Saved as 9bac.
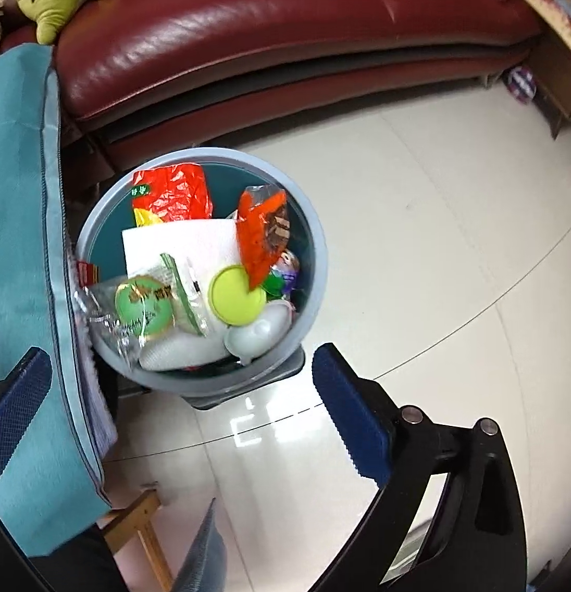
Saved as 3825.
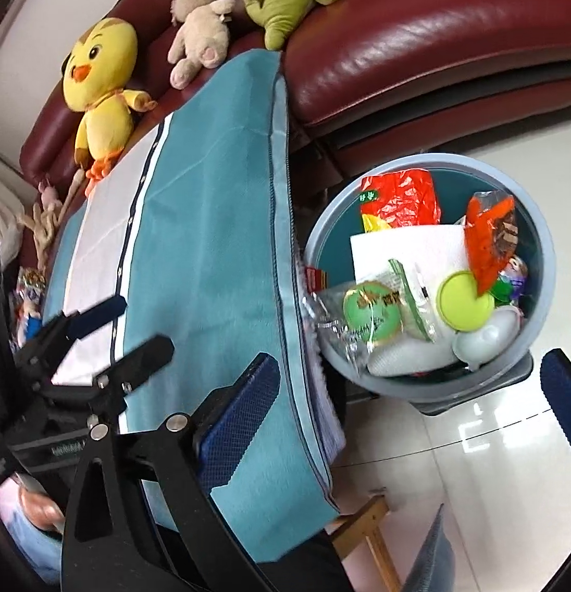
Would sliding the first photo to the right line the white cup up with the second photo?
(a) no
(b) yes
(b)
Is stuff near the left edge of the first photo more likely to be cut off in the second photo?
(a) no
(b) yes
(a)
